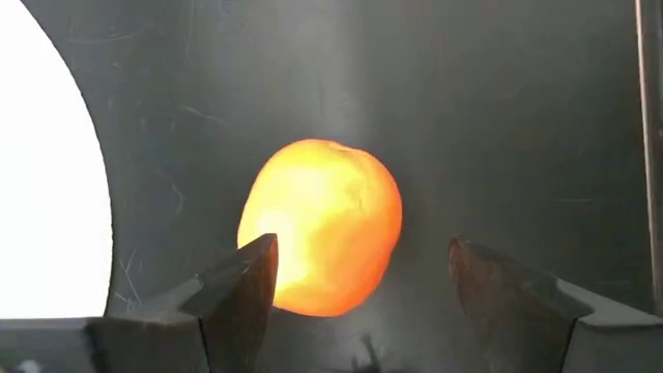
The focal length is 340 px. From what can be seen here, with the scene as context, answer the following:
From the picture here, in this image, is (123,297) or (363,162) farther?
(123,297)

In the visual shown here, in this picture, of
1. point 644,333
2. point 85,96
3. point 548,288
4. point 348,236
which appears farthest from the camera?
point 85,96

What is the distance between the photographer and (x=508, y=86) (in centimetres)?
18.3

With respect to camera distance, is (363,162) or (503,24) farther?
(503,24)

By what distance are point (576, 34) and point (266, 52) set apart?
17.0 cm

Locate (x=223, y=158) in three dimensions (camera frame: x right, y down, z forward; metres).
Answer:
(-0.059, -0.017, 0.178)

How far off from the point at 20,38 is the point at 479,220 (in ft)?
0.843

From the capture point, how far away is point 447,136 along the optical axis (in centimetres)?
18.3

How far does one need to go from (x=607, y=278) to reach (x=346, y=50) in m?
0.197

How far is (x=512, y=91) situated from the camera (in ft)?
0.603

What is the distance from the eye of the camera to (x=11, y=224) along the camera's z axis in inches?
6.74

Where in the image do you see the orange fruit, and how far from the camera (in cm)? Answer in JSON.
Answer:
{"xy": [322, 227], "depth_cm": 11.7}

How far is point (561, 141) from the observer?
18.7 centimetres

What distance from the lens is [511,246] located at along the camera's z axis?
188 millimetres

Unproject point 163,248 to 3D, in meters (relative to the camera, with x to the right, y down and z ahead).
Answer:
(-0.091, 0.031, 0.178)

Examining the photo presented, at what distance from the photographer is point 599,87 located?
186 mm

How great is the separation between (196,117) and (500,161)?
167 millimetres

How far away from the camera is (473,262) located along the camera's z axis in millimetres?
89
